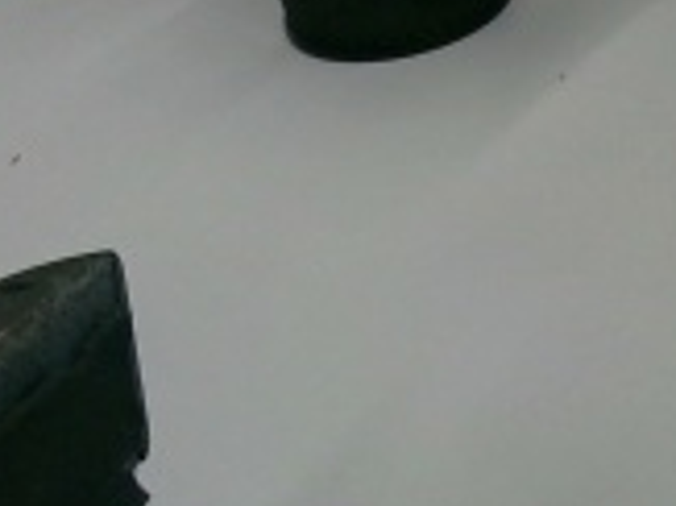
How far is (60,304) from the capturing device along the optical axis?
8.8 cm

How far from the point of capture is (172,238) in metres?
0.26

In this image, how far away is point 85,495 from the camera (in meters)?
0.09

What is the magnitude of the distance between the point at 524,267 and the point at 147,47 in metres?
0.20

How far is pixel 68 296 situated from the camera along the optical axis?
0.292 feet

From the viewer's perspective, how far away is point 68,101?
34.2cm

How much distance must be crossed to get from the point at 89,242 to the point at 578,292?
14.1 cm

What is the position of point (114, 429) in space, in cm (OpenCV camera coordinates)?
(-2.1, 1.7, 9.2)

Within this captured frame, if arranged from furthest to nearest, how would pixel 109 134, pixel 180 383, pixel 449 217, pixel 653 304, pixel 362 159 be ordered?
pixel 109 134
pixel 362 159
pixel 449 217
pixel 180 383
pixel 653 304

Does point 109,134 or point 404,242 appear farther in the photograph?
point 109,134

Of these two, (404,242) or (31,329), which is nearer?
(31,329)

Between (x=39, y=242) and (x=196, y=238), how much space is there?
5.0 cm

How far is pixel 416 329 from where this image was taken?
0.674ft

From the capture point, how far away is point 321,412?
19.4 cm

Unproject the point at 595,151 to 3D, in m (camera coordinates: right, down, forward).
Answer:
(0.070, -0.028, 0.241)

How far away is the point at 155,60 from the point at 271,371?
180 millimetres

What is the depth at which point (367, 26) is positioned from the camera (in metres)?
0.31

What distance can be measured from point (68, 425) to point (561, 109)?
0.20 meters

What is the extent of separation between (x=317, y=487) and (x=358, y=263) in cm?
6.8

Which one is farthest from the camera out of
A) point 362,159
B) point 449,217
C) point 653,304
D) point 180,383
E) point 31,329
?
point 362,159

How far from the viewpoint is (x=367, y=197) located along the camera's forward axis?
0.822 feet

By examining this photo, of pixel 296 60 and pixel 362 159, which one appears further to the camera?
pixel 296 60

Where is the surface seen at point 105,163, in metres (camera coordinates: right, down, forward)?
(-0.070, -0.027, 0.300)
